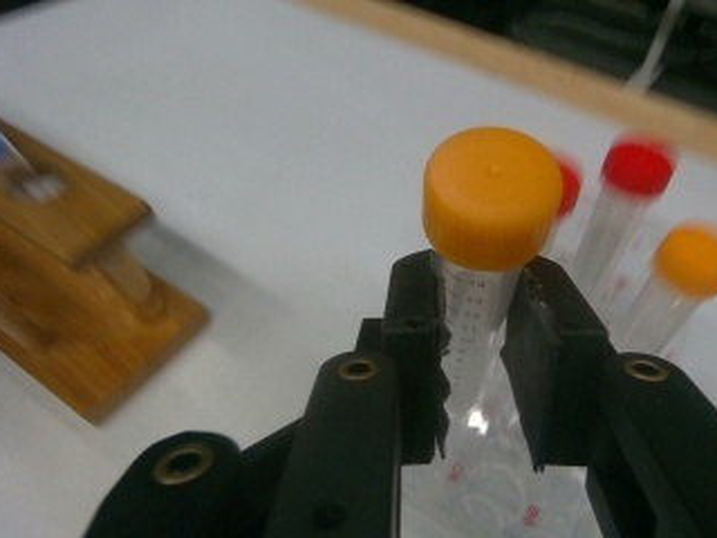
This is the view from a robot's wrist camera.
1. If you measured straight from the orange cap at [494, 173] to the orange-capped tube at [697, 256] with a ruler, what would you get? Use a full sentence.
The real-world distance between the orange cap at [494, 173] and the orange-capped tube at [697, 256] is approximately 10.2 cm.
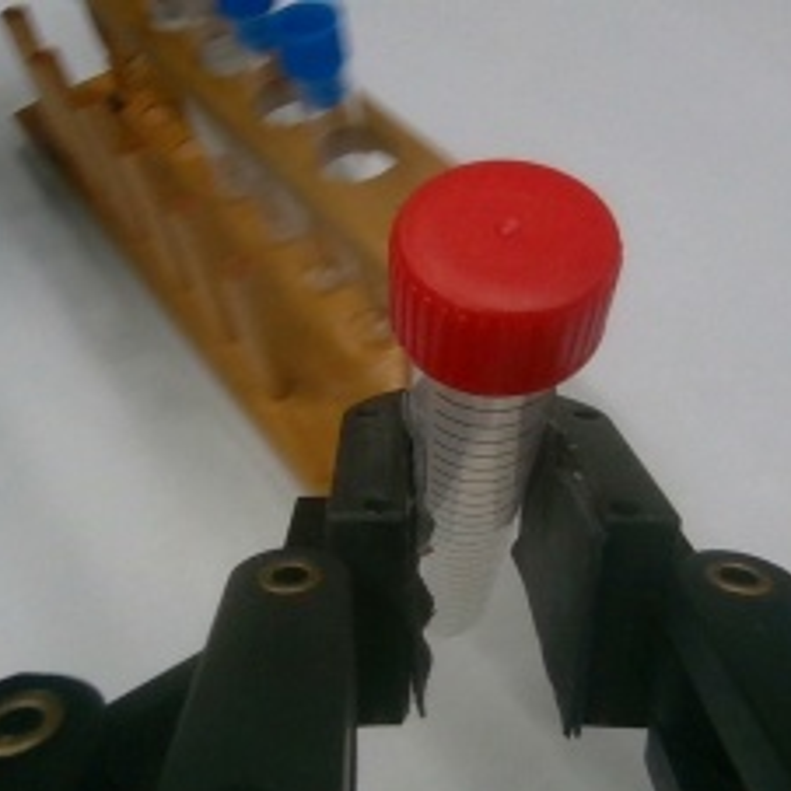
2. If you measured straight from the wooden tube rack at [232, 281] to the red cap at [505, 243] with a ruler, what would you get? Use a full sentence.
The real-world distance between the wooden tube rack at [232, 281] and the red cap at [505, 243] is approximately 14.7 cm.
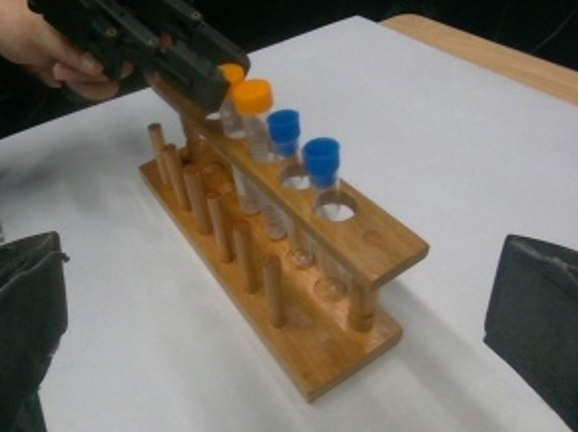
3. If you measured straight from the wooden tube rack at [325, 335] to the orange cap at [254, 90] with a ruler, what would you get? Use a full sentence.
The real-world distance between the wooden tube rack at [325, 335] and the orange cap at [254, 90] is approximately 14.1 cm.
